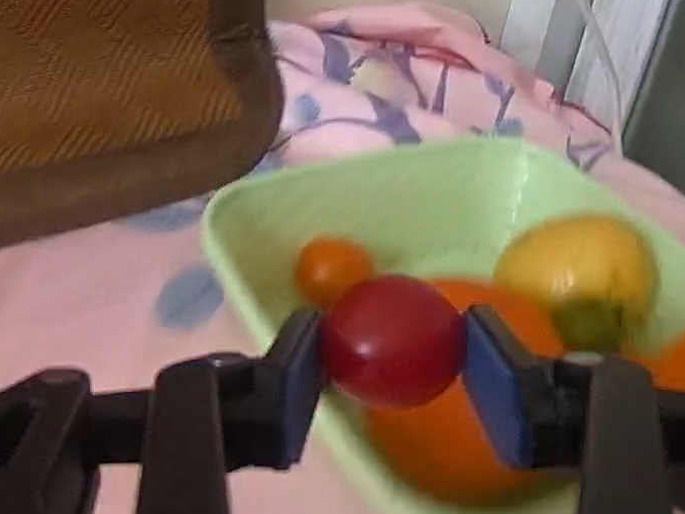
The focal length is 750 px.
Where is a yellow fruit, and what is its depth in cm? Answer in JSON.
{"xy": [589, 268], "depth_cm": 26.0}
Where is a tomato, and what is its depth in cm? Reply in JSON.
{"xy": [332, 264], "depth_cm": 28.4}
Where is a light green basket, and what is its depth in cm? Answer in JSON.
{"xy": [433, 209], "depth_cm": 33.3}
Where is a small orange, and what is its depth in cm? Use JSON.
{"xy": [438, 445], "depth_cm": 19.8}
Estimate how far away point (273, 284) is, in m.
0.285
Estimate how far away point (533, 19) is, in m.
0.588
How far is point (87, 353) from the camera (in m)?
0.254
